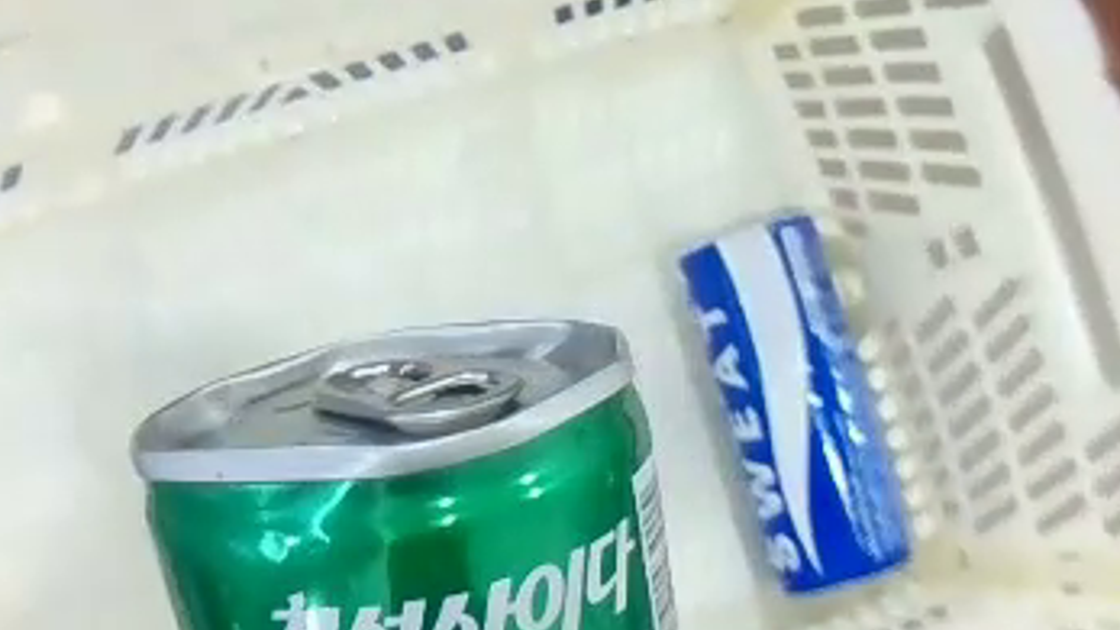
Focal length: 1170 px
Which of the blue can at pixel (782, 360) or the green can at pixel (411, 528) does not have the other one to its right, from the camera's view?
the blue can

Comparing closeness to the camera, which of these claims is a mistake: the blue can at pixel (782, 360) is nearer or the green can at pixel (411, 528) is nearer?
the blue can is nearer

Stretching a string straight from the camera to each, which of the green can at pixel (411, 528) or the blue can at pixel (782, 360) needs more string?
the blue can

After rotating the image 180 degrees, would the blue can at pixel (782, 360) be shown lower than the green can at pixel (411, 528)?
yes

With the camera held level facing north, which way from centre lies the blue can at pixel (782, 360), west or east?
east

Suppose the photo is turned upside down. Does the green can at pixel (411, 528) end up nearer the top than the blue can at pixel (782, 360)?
yes

